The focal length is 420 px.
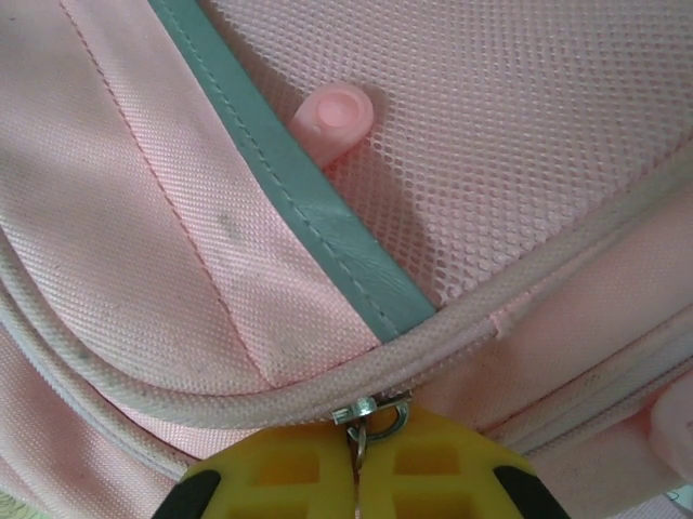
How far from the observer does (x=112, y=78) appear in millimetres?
101

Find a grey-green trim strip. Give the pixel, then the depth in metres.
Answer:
[292,195], 0.080 metres

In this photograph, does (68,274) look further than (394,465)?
Yes

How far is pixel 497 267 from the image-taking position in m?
0.073

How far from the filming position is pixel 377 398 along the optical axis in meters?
0.074

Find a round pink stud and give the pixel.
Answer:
(335, 117)

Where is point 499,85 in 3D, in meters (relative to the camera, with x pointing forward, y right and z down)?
(0.085, 0.030, -0.035)

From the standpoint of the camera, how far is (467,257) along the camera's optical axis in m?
0.075

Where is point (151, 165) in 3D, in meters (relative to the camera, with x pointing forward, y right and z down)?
(0.095, -0.045, -0.021)

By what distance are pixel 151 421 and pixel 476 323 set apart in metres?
0.068

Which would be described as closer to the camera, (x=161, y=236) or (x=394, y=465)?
(x=394, y=465)

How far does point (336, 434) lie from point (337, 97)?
0.064 metres

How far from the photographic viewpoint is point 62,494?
4.11 inches

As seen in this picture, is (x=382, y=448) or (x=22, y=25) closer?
(x=382, y=448)

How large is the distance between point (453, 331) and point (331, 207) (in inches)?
1.21

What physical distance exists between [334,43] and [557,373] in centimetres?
8.8

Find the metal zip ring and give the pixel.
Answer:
(375, 414)

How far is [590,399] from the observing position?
0.308ft

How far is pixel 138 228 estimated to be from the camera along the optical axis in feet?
0.299

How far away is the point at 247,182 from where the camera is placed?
0.083 metres
